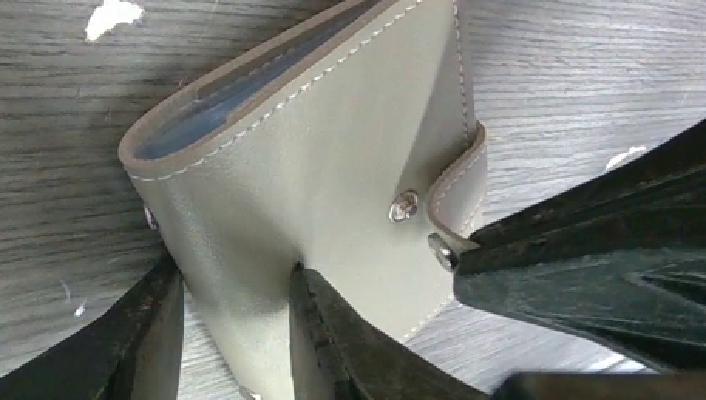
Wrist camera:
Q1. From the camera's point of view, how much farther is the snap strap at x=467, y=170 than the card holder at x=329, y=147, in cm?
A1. About 3.5 cm.

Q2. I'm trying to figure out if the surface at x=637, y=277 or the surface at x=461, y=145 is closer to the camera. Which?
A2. Looks like the surface at x=637, y=277.

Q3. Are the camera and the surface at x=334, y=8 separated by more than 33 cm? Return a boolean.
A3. False

